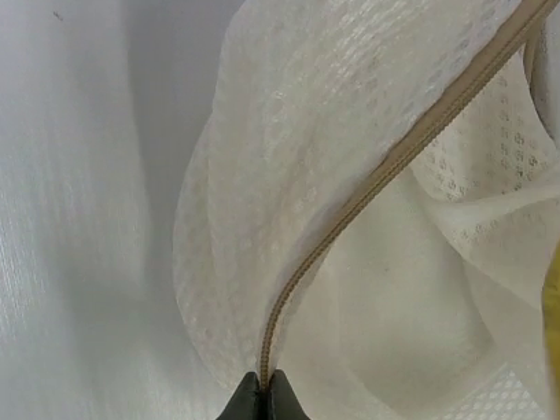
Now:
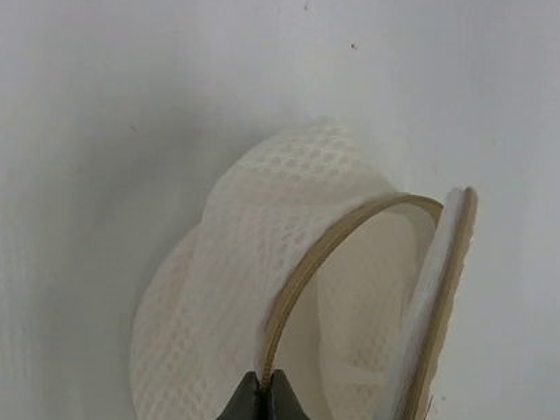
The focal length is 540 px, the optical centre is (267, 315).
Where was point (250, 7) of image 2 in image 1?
out of view
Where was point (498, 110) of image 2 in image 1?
out of view
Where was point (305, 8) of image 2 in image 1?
out of view
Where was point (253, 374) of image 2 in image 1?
on the gripper
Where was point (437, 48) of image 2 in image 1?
out of view
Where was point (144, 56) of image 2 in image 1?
out of view
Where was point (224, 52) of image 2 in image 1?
out of view
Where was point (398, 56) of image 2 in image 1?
out of view
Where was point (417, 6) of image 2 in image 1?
out of view
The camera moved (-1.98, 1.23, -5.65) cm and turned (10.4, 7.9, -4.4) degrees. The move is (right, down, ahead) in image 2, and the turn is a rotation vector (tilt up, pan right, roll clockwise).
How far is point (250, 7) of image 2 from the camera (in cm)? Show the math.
Match in image 1: out of view, so can't triangulate
Estimated depth ≈ 22.3 cm
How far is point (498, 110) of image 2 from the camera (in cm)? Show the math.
Match in image 1: out of view, so can't triangulate
Estimated depth ≈ 30.2 cm
